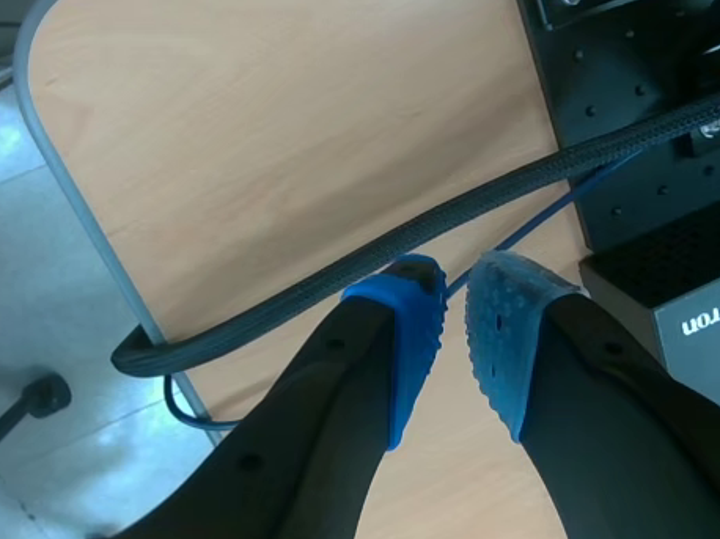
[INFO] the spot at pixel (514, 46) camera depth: 32.1cm.
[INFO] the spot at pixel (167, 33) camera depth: 29.4cm.
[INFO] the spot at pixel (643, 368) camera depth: 8.2cm.
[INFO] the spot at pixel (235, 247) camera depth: 33.2cm.
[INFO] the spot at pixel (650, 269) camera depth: 32.9cm.
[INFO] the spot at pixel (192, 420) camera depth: 36.0cm.
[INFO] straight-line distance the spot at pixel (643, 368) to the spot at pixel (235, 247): 27.2cm.
